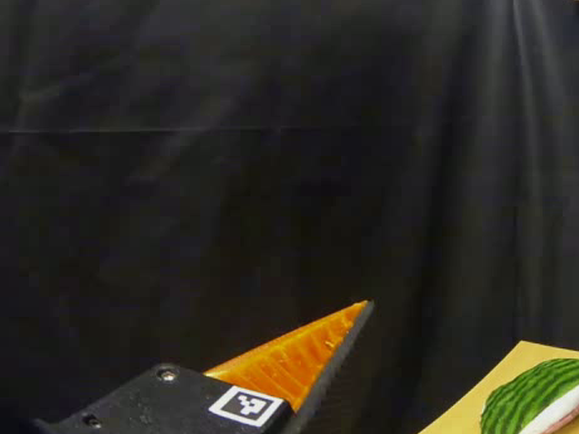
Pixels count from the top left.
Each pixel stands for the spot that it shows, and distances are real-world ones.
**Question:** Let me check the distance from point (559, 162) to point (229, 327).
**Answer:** Point (559, 162) and point (229, 327) sit about 90.9 cm from each other.

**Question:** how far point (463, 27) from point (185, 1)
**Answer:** The real-world distance between point (463, 27) and point (185, 1) is approximately 67.9 cm.

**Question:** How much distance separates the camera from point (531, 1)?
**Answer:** Measured from the camera, point (531, 1) is 79.5 cm away.

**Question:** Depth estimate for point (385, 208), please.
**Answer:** In camera coordinates, point (385, 208) has a depth of 75.1 cm.

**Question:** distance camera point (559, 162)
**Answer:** The camera sees point (559, 162) at a depth of 86.8 cm.

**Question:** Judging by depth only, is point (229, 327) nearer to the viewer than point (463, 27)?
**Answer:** yes

